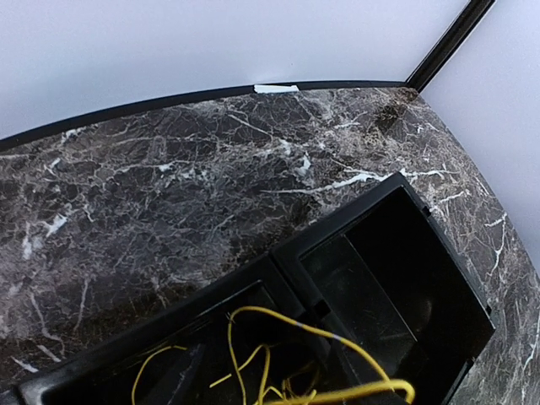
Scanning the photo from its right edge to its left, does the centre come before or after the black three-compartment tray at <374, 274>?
after
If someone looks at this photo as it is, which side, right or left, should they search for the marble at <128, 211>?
left
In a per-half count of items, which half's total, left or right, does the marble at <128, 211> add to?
left
